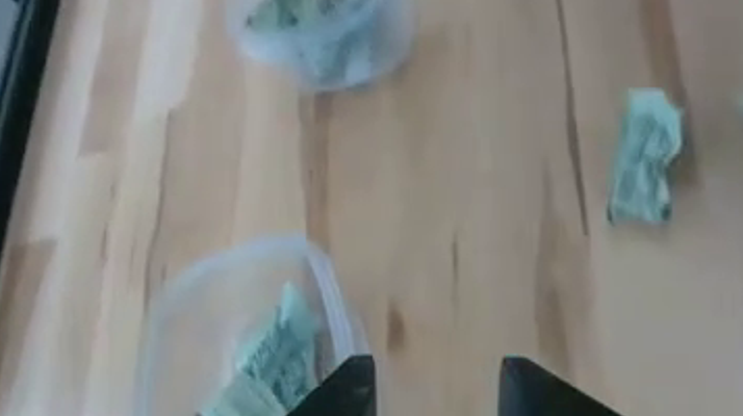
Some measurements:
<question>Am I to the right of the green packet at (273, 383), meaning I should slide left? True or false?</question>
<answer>True.</answer>
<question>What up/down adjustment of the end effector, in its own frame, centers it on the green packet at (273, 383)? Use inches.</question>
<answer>3.6 down</answer>
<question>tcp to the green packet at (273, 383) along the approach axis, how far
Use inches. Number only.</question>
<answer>6.4</answer>
